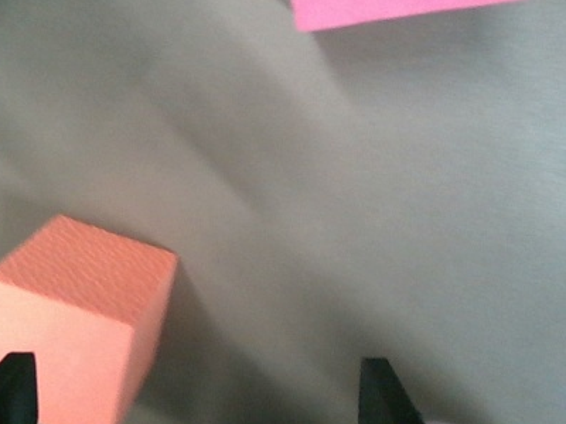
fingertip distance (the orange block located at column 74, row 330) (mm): 63
